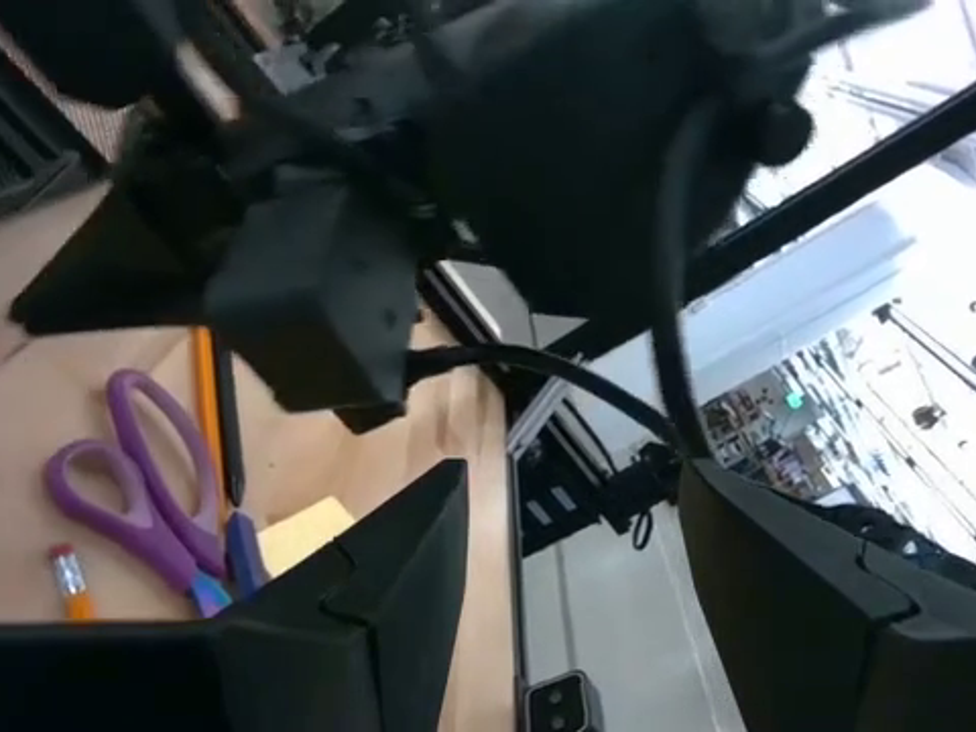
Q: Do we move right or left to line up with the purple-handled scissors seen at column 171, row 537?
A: Left.
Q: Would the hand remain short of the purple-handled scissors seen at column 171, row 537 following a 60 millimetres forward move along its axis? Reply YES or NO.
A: YES.
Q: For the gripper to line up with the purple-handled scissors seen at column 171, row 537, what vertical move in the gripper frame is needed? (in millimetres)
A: Down by 107 millimetres.
